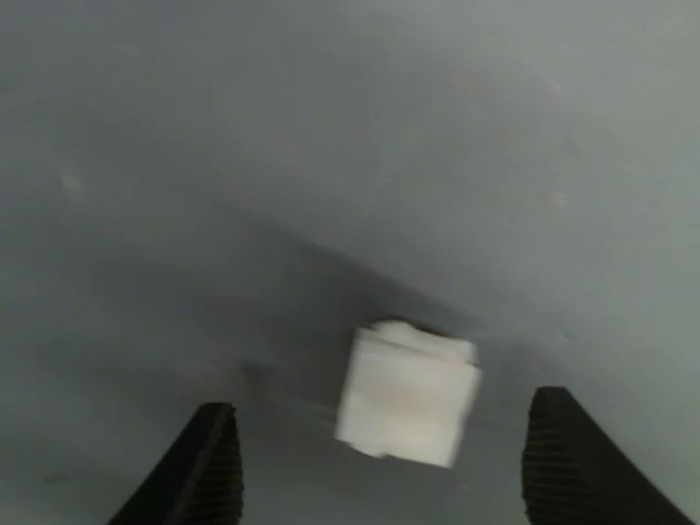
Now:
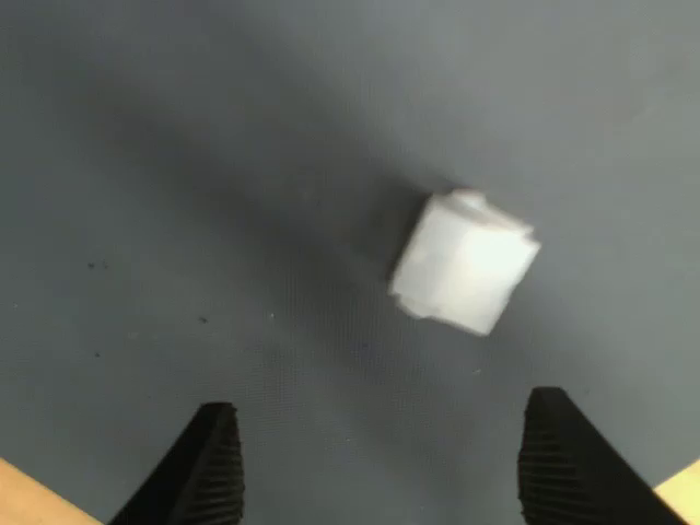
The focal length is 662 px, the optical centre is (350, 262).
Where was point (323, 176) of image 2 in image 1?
[244, 333]
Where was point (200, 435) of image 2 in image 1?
on the gripper
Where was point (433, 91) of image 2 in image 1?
[329, 230]
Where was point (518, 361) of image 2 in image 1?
[502, 469]
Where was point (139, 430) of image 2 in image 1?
out of view
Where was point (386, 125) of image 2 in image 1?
[292, 272]
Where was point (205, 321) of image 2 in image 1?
hidden
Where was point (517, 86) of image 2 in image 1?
[414, 208]
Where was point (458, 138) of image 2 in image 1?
[369, 269]
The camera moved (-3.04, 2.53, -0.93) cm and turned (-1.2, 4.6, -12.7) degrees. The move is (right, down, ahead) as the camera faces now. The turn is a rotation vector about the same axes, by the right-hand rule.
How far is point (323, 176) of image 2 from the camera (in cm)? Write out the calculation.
Same point in image 1: (244, 333)
Lens distortion: small
Without the rotation = (244, 333) rotated by (1.2, -4.6, 12.7) degrees = (178, 289)
Shift in x = 178 - 323 = -145 px
Pixels from centre = 178 - 350 = -172 px
Depth = (focal length × move right - pixels from centre × move ahead) / shift = (662 × (-3.04) - (-172) × (-0.93)) / (-145) = (-2012.48 - 159.96) / (-145) = -2172.44 / (-145) = 15.0 cm
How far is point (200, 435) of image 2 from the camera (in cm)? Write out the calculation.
Same point in image 1: it moves with the camera, so can't triangulate
Depth by eye ≈ 10.7 cm
